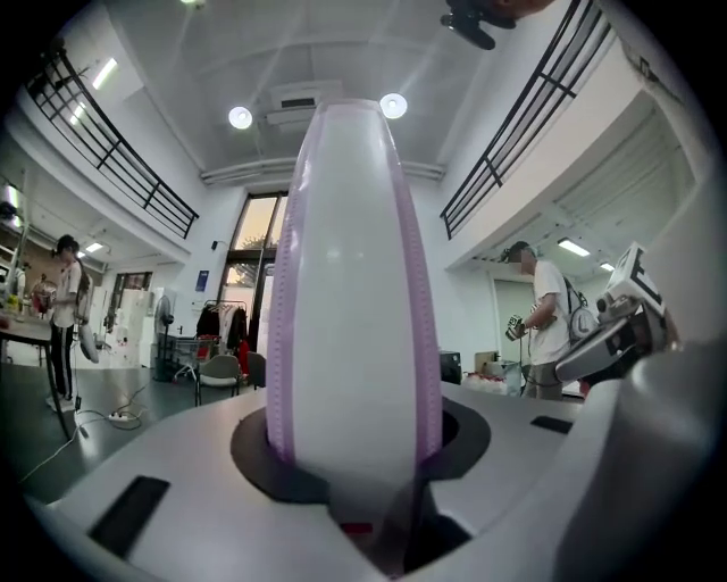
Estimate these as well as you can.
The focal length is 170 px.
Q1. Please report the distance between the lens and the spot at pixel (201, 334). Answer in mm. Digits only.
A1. 2293

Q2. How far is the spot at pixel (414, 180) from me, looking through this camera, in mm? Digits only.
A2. 3851

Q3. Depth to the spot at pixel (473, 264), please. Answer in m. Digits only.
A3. 3.303

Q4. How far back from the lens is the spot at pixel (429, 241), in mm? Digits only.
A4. 3402

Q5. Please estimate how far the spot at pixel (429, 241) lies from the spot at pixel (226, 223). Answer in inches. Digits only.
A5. 178.8

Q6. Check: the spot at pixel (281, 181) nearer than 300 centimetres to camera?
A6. No

